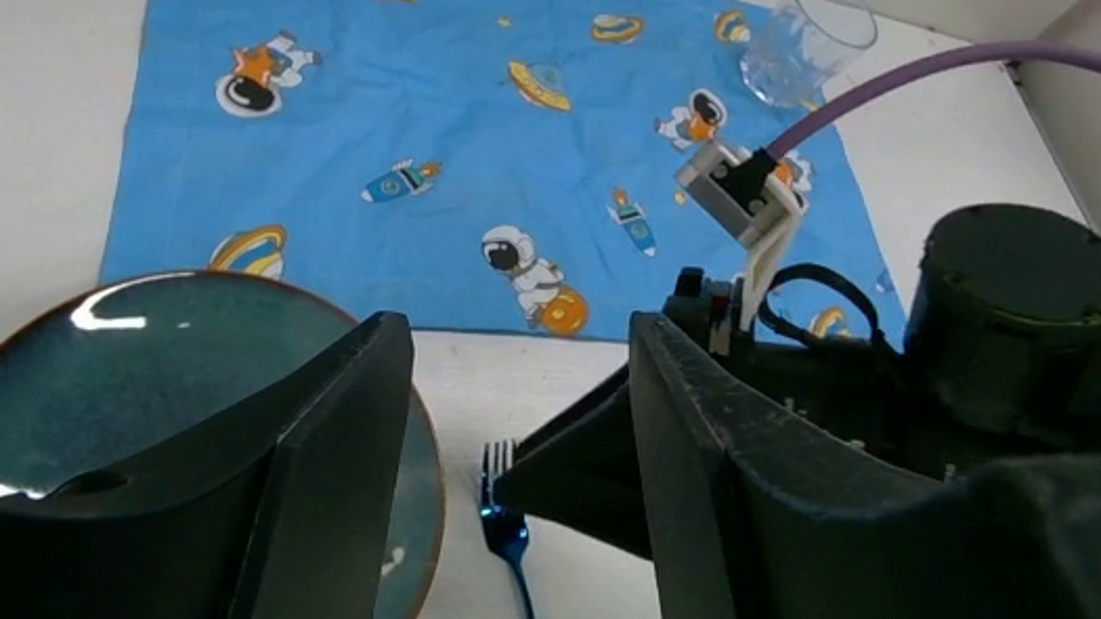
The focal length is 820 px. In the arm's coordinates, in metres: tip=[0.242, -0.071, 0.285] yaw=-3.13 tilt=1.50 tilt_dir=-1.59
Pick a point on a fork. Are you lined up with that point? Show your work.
Fork: pixel (510, 544)
Spot straight below the gripper: (294, 607)
Offset right in the picture ≈ 0.101 m
Offset up in the picture ≈ 0.036 m
Picture right, in the arm's axes = (cos(yaw), sin(yaw)) = (cos(-3.13), sin(-3.13)) = (-1.000, -0.012)
Picture up, in the arm's axes = (-sin(yaw), cos(yaw)) = (0.012, -1.000)
Move = offset right × picture right + offset up × picture up = 0.101 × (-1.000, -0.012) + 0.036 × (0.012, -1.000) = (-0.101, -0.037) m
New position = tip + move = (0.242, -0.071) + (-0.101, -0.037) = (0.141, -0.108) m
Length of the move = √((-0.101)² + (-0.037)²) = 0.108 m
Lined up (within 0.02 m)? 0.108 ≥ 0.02, so no
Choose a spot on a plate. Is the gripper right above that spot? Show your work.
Plate: pixel (147, 355)
Spot straight below the gripper: (294, 607)
Offset right in the picture ≈ -0.086 m
Offset up in the picture ≈ 0.099 m
Picture right, in the arm's axes = (cos(yaw), sin(yaw)) = (cos(-3.13), sin(-3.13)) = (-1.000, -0.012)
Picture up, in the arm's axes = (-sin(yaw), cos(yaw)) = (0.012, -1.000)
Move = offset right × picture right + offset up × picture up = -0.086 × (-1.000, -0.012) + 0.099 × (0.012, -1.000) = (0.087, -0.098) m
New position = tip + move = (0.242, -0.071) + (0.087, -0.098) = (0.329, -0.169) m
Length of the move = √(0.087² + (-0.098)²) = 0.131 m
Lined up (within 0.02 m)? 0.131 ≥ 0.02, so no
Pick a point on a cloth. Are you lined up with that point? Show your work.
Cloth: pixel (426, 120)
Spot straight below the gripper: (294, 607)
Offset right in the picture ≈ 0.035 m
Offset up in the picture ≈ 0.299 m
Picture right, in the arm's axes = (cos(yaw), sin(yaw)) = (cos(-3.13), sin(-3.13)) = (-1.000, -0.012)
Picture up, in the arm's axes = (-sin(yaw), cos(yaw)) = (0.012, -1.000)
Move = offset right × picture right + offset up × picture up = 0.035 × (-1.000, -0.012) + 0.299 × (0.012, -1.000) = (-0.031, -0.299) m
New position = tip + move = (0.242, -0.071) + (-0.031, -0.299) = (0.211, -0.370) m
Length of the move = √((-0.031)² + (-0.299)²) = 0.301 m
Lined up (within 0.02 m)? 0.301 ≥ 0.02, so no
